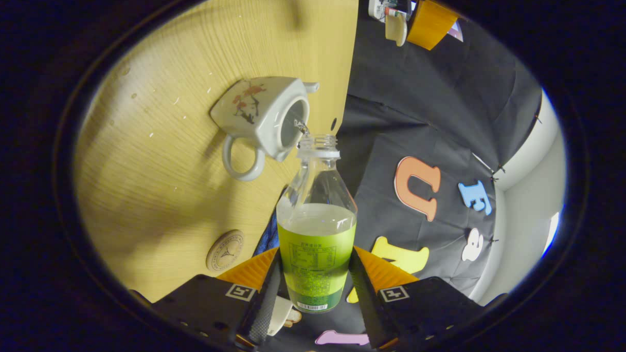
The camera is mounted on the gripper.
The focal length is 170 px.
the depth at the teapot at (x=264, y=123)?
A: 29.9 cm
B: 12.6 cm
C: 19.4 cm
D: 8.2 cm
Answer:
D: 8.2 cm
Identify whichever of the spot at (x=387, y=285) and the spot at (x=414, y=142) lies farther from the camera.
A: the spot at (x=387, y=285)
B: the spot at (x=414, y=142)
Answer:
B: the spot at (x=414, y=142)
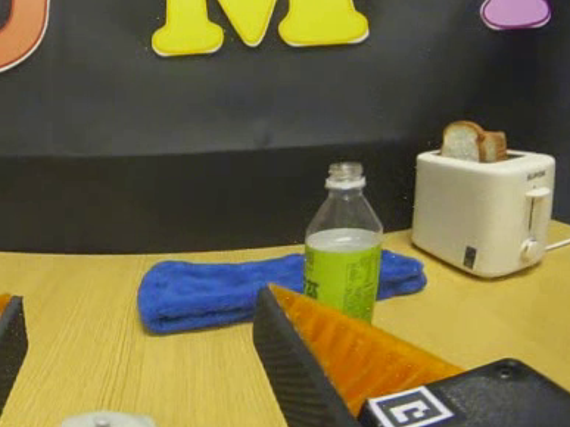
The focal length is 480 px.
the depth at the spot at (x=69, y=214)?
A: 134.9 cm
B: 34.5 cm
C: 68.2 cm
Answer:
C: 68.2 cm
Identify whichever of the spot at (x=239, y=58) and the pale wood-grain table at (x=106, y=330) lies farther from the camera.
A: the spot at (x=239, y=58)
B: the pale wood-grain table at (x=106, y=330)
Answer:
A: the spot at (x=239, y=58)
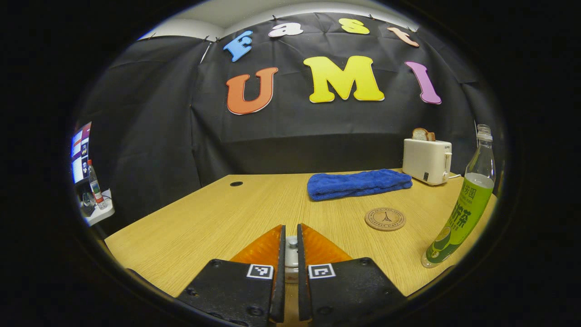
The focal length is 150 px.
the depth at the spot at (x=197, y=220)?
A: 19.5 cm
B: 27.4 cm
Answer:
B: 27.4 cm
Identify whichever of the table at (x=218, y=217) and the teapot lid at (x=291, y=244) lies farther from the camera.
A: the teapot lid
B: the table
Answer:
B: the table
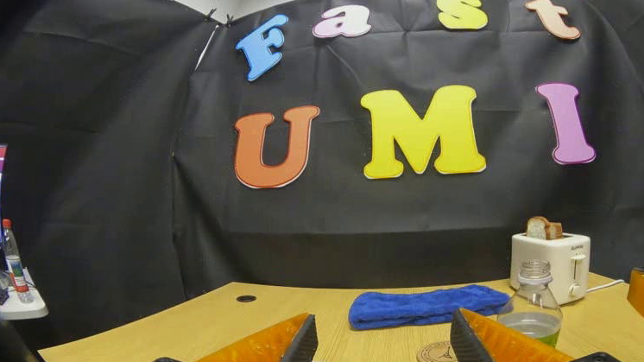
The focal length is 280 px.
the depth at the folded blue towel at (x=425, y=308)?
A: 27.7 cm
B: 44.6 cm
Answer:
B: 44.6 cm
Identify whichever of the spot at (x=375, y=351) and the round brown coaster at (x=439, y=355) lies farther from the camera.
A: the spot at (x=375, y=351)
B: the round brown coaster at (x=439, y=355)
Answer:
A: the spot at (x=375, y=351)
